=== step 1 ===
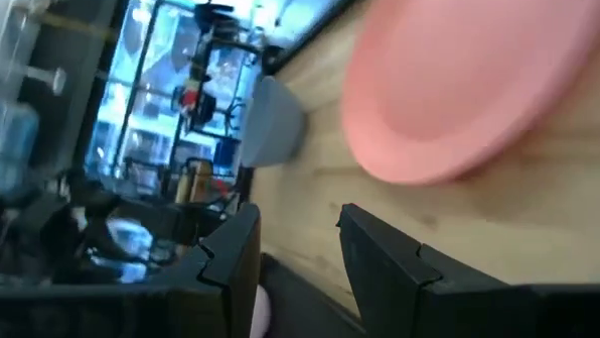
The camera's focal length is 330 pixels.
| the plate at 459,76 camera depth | 25.4 cm |
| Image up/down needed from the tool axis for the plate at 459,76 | up |
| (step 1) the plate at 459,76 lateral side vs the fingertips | right |
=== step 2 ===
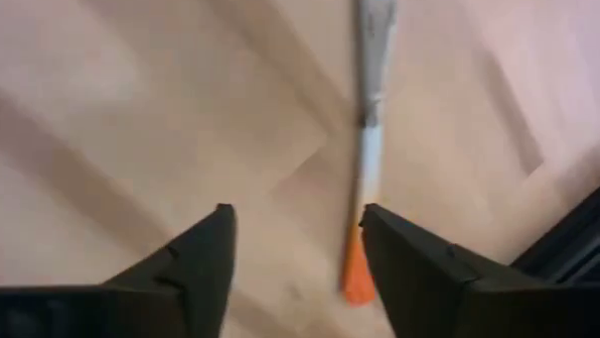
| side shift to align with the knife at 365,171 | right: 3.5 cm |
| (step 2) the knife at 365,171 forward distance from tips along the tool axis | 6.1 cm |
